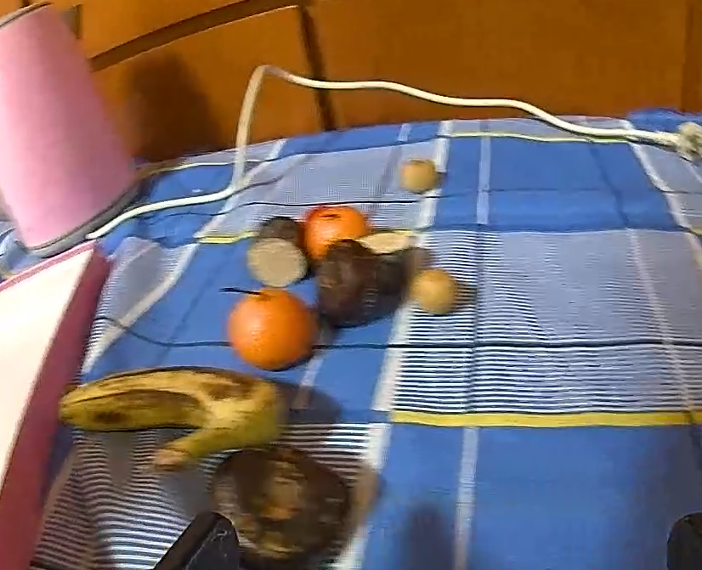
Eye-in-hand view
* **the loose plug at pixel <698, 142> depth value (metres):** 0.34
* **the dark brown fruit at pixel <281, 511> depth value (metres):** 0.16
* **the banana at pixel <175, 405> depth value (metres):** 0.21
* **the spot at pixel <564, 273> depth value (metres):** 0.27
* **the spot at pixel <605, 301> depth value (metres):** 0.24
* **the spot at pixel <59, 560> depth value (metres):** 0.18
